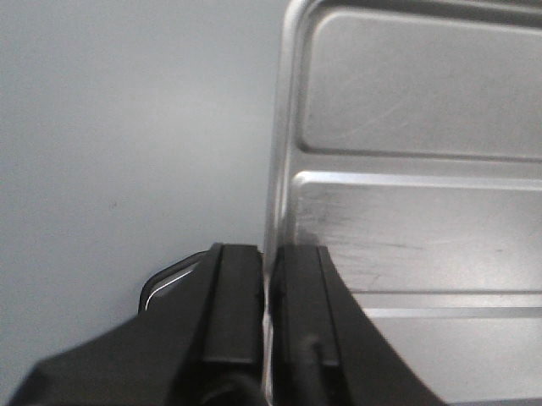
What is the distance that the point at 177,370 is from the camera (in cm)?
6.4

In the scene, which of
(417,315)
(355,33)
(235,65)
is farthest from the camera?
(235,65)

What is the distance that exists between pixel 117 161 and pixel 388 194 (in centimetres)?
90.8

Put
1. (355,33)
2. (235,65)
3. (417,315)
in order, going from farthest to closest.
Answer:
(235,65) → (417,315) → (355,33)

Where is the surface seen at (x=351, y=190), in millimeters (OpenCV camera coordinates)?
(29, 2, 135)

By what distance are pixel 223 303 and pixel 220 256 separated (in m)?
0.02

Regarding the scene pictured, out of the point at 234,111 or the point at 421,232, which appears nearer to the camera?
the point at 421,232

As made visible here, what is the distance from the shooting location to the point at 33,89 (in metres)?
0.96

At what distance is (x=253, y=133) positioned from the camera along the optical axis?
1009mm

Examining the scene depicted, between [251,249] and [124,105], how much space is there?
934mm

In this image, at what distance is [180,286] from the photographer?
0.309 feet

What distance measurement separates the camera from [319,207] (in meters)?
0.14

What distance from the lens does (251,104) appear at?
1006mm

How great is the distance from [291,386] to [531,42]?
0.12m

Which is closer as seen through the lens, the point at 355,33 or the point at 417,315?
the point at 355,33

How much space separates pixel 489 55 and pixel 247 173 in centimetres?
88.5

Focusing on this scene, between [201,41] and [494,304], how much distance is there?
91.7 centimetres

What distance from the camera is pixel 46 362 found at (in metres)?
0.06

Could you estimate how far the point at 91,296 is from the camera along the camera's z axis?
0.96 metres

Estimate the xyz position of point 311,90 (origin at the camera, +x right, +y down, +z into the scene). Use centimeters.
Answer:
(1.5, -2.9, 12.7)

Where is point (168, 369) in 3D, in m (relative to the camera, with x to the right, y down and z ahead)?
(-0.014, 0.028, 0.064)

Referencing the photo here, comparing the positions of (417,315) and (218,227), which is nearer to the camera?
(417,315)

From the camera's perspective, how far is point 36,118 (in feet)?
3.17
